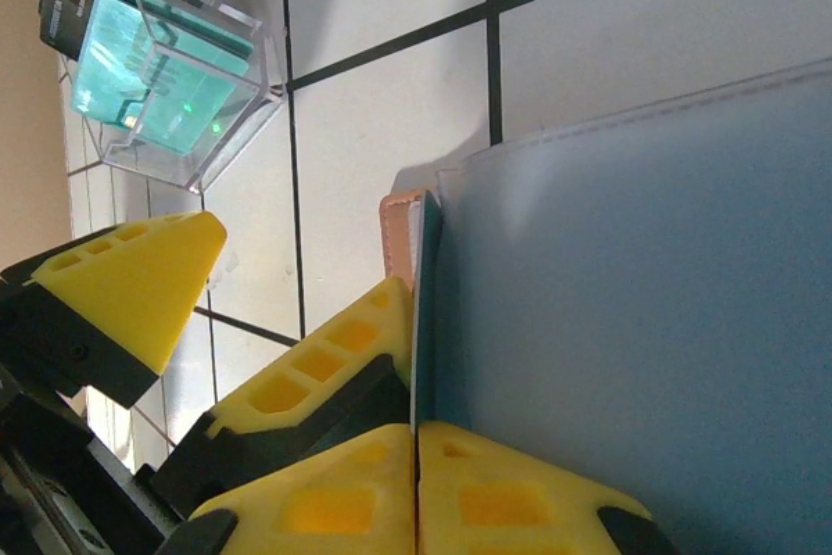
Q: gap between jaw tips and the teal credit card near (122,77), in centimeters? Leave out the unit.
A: 20.7
